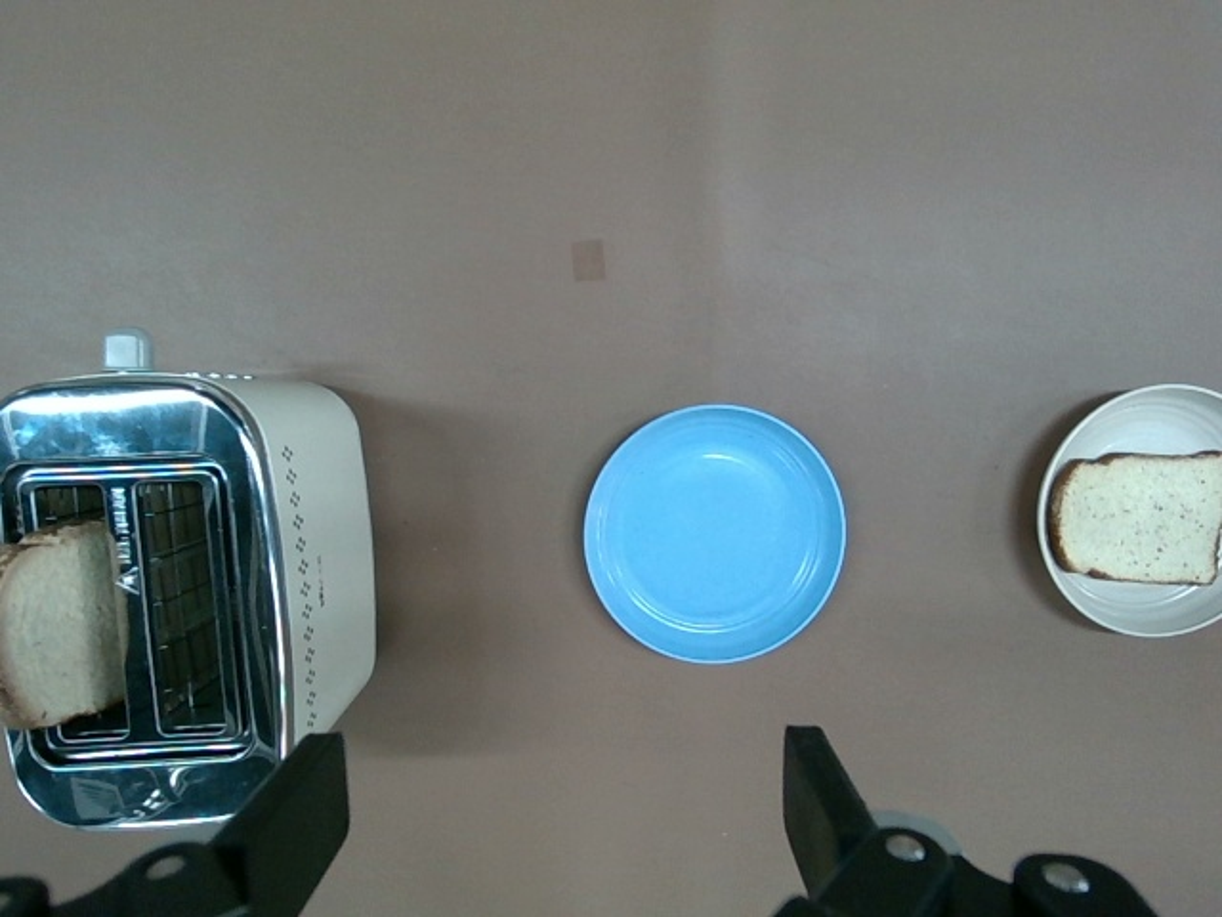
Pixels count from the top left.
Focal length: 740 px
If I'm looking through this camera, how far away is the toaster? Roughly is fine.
39 cm
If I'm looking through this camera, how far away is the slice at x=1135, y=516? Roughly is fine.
57 cm
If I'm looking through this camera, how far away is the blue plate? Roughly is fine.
57 cm
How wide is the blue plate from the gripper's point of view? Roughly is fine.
20 cm
